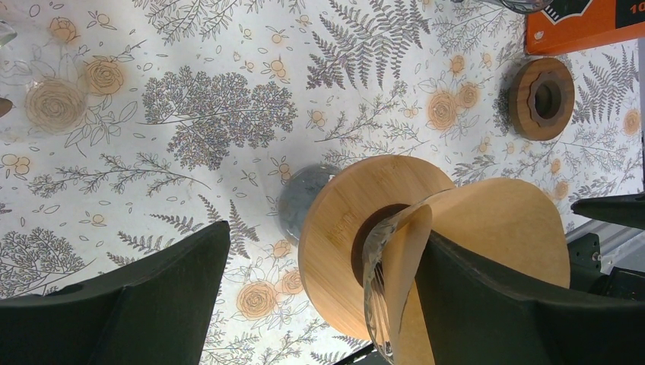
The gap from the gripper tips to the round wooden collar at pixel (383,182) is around 0.063 m.
